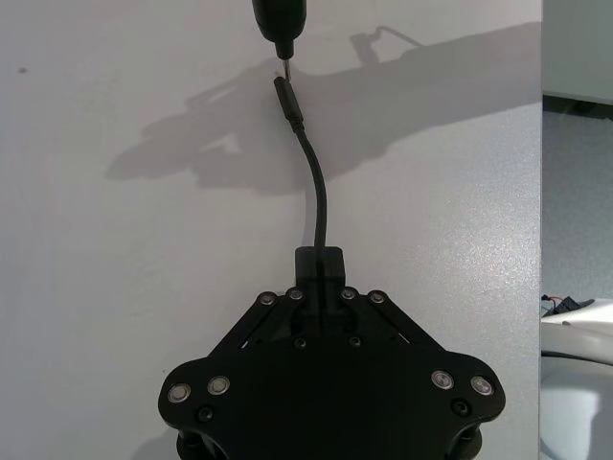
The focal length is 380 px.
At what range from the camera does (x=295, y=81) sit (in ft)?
0.765

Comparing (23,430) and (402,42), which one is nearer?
(23,430)

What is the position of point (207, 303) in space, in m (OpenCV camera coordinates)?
(-0.049, 0.038, 0.182)

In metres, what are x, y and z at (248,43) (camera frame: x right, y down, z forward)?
(-0.039, -0.118, 0.245)

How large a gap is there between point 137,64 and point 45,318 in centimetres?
15.9

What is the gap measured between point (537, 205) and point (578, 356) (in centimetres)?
71.0

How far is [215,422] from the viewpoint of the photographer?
91mm

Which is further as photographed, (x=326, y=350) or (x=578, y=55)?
(x=578, y=55)

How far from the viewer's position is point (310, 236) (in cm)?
19.6

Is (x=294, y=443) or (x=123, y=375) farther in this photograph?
(x=123, y=375)

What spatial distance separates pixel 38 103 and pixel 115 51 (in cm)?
5.7

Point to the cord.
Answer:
[321, 196]

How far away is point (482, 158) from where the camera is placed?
212 mm

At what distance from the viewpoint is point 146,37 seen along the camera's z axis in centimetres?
24.8

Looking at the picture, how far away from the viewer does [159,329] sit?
176mm

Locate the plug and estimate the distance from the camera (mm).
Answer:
(289, 101), 215 mm

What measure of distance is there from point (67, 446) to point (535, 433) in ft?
0.643

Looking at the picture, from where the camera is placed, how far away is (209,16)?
0.835ft

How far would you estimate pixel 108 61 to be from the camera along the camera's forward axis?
0.786ft
